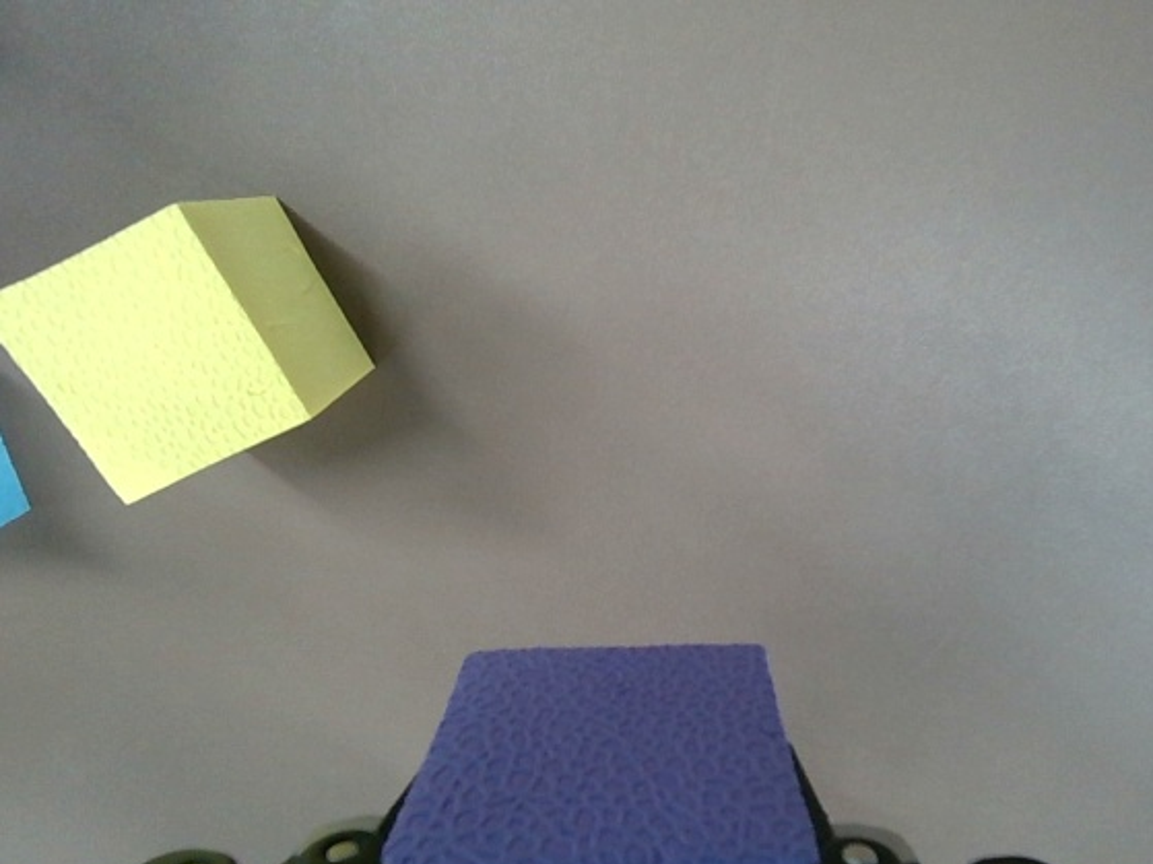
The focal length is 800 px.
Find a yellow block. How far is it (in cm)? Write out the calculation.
Location: (190, 339)
Edge pixels: (52, 407), (317, 273)
Size in the image = sqrt((317 - 52)^2 + (407 - 273)^2) = 297 px
Physical size: about 8.1 cm
Distance from the camera = focal length * physical size / size in the image = 800 * 8.1 / 297 = 21.8 cm
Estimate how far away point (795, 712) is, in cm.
33.3
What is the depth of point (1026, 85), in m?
0.244
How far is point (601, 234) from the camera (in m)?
0.256
